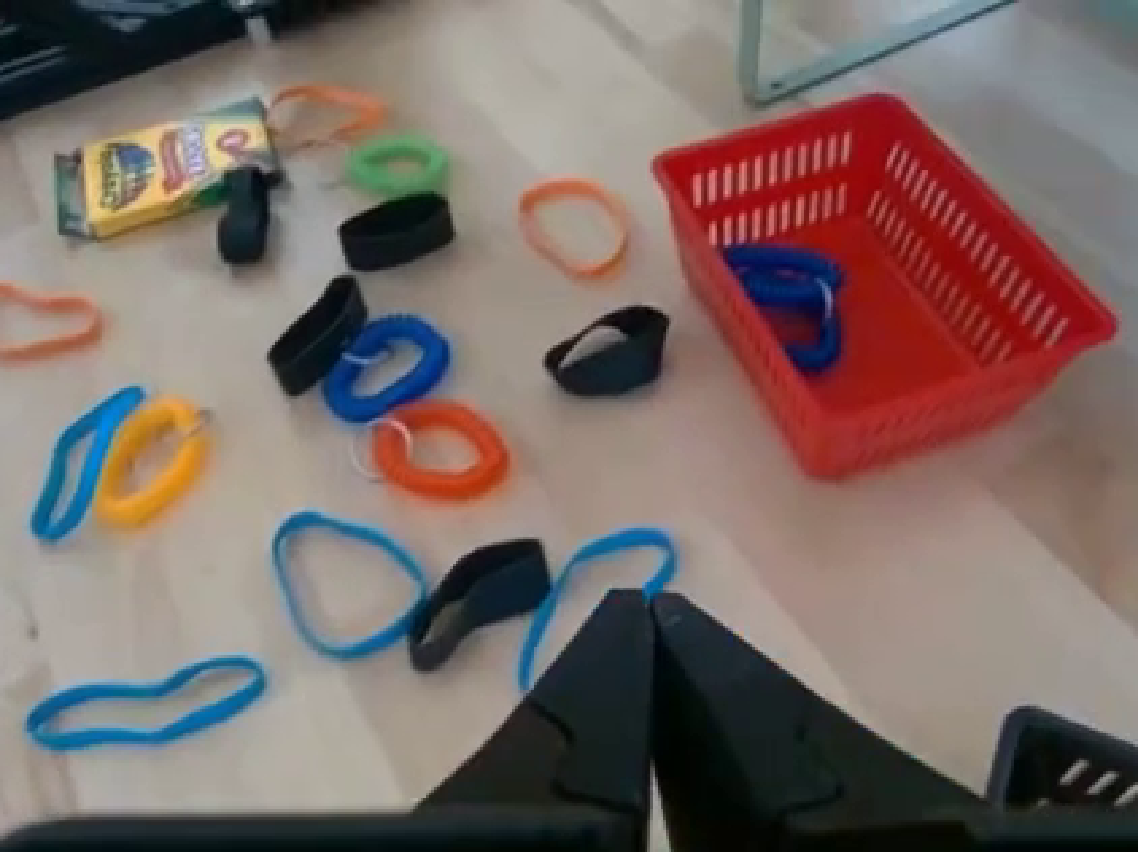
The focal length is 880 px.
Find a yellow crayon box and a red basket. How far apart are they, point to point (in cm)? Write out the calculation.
Yellow crayon box: at (141, 176), depth ≈ 45.3 cm
Red basket: at (837, 179), depth ≈ 39.1 cm
Offset across the image ≈ 34.4 cm
Depth offset = 45.3 - 39.1 = 6.2 cm
Straight-line distance = √(offset across the image² + depth offset²) = √(34.4² + 6.2²) = 35.0 cm
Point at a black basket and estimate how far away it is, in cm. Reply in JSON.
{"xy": [1071, 767], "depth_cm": 22.8}
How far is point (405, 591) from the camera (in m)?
0.319
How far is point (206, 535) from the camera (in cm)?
33.8
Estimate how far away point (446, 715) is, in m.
0.292
